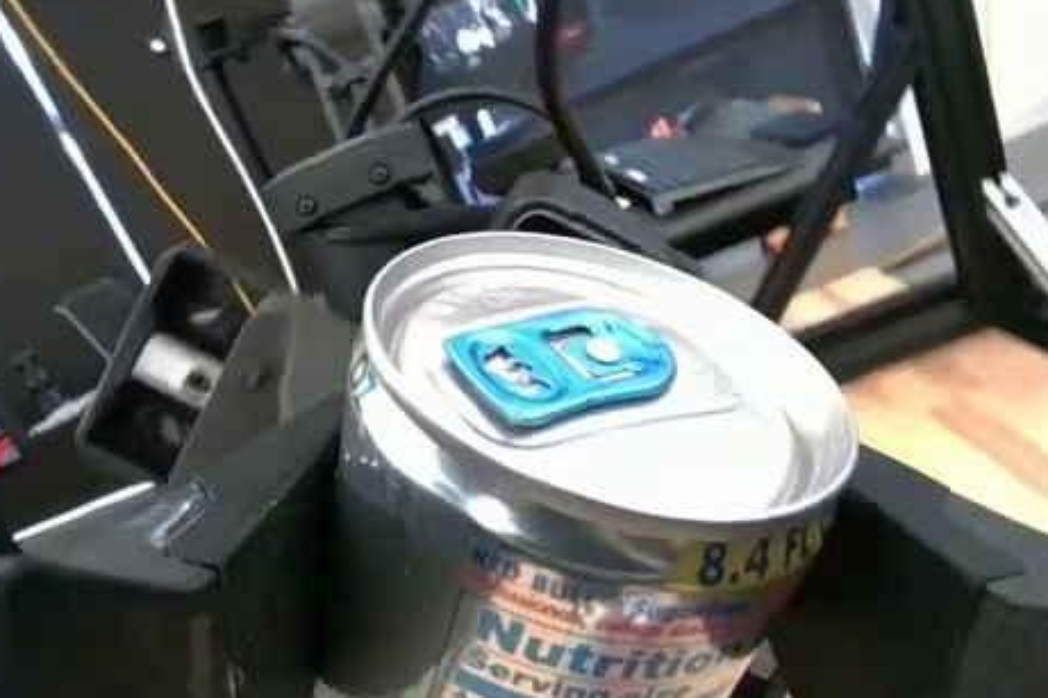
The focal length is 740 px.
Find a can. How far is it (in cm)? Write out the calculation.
Position in the image: (601, 439)
Edge pixels: (341, 459), (832, 500)
Span in pixels = √((832 − 341)² + (500 − 459)²) = 493 px
Real span ≈ 5.2 cm
Distance from the camera = focal length × real span ÷ span in pixels = 740 × 5.2 ÷ 493 = 7.8 cm
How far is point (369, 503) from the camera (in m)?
0.081
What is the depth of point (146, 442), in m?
0.173
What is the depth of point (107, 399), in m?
0.167
